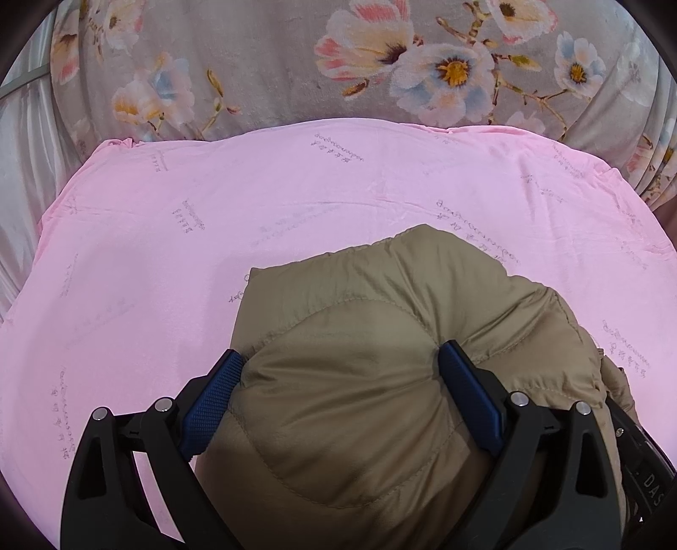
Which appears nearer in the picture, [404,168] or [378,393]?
[378,393]

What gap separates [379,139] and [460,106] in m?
0.22

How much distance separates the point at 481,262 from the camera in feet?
0.37

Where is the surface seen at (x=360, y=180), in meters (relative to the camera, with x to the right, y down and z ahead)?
(0.028, -0.119, 0.313)

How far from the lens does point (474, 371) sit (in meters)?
0.08

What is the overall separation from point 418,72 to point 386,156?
221mm

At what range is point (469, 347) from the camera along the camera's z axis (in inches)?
3.86

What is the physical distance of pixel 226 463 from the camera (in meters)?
0.07

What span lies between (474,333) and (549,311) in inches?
1.83

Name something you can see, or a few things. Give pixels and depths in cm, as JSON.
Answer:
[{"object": "pink printed sheet", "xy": [296, 220], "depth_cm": 27.4}, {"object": "khaki quilted puffer jacket", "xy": [381, 305], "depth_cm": 10.4}, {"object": "grey floral blanket", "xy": [275, 64], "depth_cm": 35.4}]

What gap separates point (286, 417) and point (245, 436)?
0.066ft

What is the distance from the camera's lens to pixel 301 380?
9.2 centimetres

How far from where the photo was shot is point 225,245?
0.26m

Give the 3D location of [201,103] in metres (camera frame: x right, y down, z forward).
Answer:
(-0.291, -0.364, 0.410)

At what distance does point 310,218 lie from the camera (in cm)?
27.4

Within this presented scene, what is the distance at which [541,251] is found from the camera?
0.718 ft

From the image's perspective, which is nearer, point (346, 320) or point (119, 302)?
point (346, 320)

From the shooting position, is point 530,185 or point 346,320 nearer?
point 346,320
